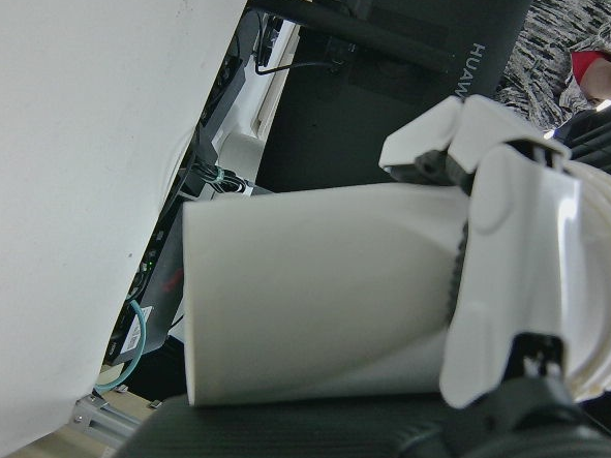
Looking at this photo, would you say the spot at [219, 75] is nearer to the camera than the spot at [488, 231]? Write 1 for yes and 0 for no.
Answer: 0
From this vantage point, how far off is the white cup near [307, 296]? Round it.
Answer: 10cm
The spot at [36, 365] — depth? Round it.
Answer: 44cm
